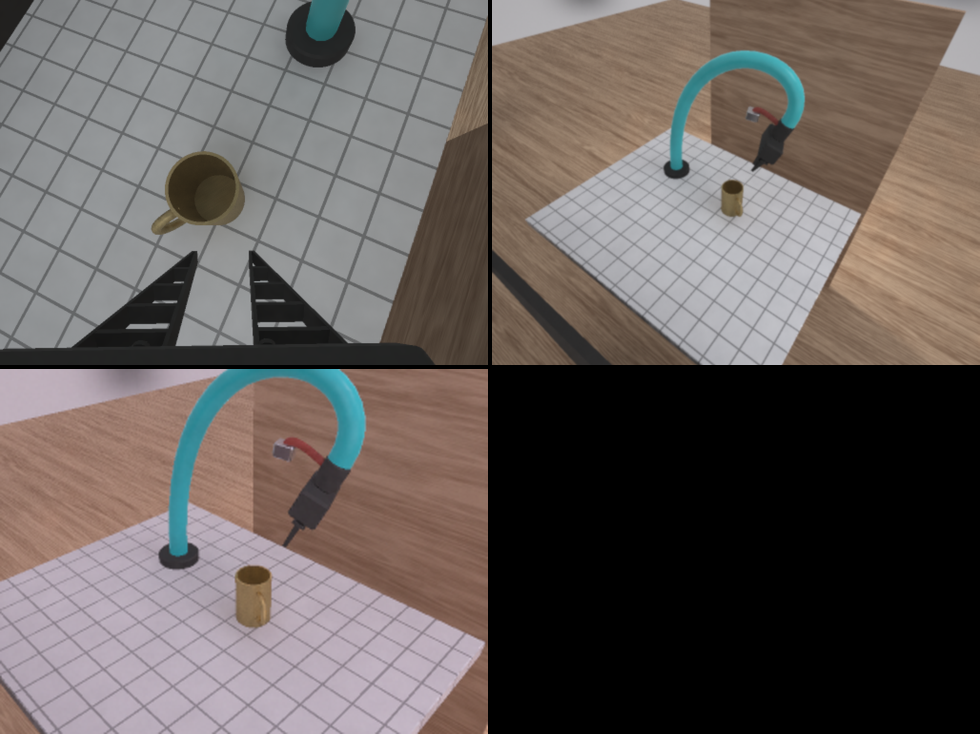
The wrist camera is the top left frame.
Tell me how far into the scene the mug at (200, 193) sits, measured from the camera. Close to 30.4 cm.
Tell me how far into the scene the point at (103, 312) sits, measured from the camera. Close to 28.9 cm.
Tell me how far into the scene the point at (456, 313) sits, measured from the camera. Close to 49.6 cm.
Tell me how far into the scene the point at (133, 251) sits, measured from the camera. Close to 30.0 cm.
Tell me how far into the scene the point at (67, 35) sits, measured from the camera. Close to 36.2 cm.
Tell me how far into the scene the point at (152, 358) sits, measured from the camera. Close to 5.6 cm.
